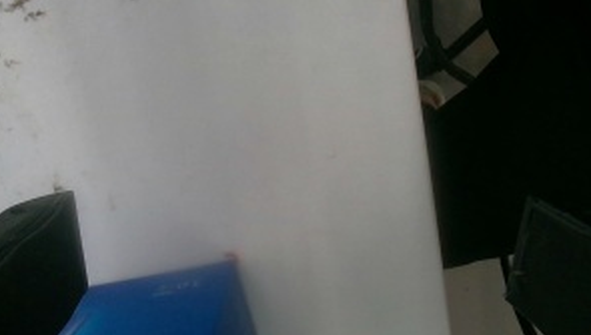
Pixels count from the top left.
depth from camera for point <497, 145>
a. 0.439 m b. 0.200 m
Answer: a
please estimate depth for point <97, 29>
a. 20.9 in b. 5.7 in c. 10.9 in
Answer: c
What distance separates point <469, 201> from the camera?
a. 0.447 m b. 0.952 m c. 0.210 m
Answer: a
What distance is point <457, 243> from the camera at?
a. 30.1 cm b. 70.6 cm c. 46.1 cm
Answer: c
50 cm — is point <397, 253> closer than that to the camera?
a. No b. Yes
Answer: b
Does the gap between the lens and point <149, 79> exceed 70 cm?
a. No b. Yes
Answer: a
